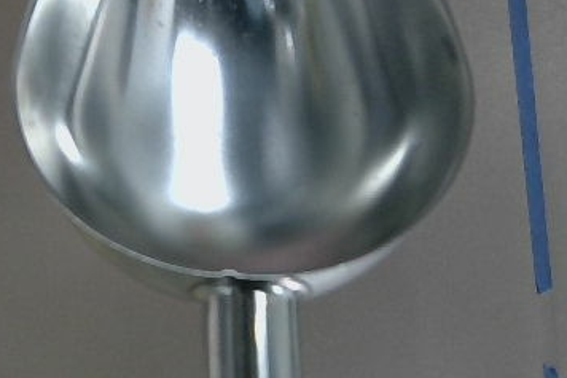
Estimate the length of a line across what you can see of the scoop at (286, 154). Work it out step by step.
True size ≈ 8.4 cm
Edges: (90, 238), (467, 78)
Size in the image = √((467 − 90)² + (238 − 78)²) = 410 px
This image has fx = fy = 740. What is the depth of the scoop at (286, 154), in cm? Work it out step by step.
Distance = focal length × true size ÷ size in the image = 740 × 8.4 ÷ 410 = 15.2 cm
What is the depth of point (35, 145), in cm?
14.9
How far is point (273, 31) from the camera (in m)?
0.145
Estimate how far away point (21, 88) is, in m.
0.152
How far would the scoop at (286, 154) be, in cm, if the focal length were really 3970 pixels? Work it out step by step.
Distance = focal length × true size ÷ size in the image = 3970 × 8.4 ÷ 410 = 81.3 cm
